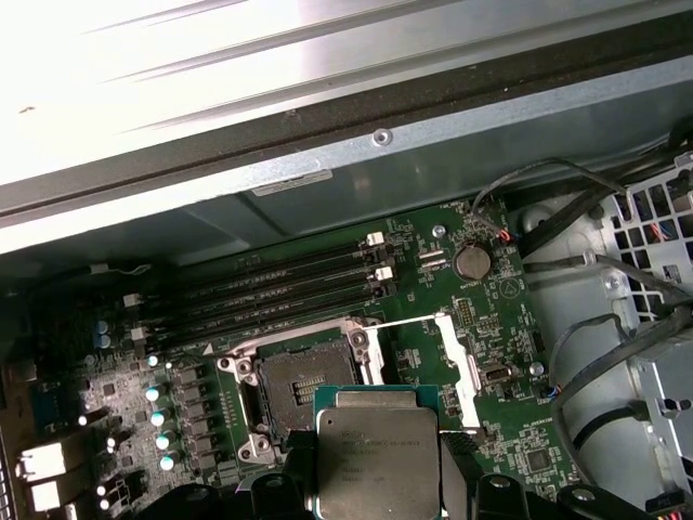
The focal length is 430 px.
viewer distance to pixel (38, 101): 30 cm.
pixel (532, 404) distance from viewpoint: 25 cm.
distance from pixel (654, 341) to pixel (38, 101): 40 cm.
distance from camera to pixel (102, 102): 30 cm.
distance camera to pixel (327, 483): 14 cm.
measured depth of pixel (316, 317): 26 cm.
pixel (283, 429) range from camera: 25 cm.
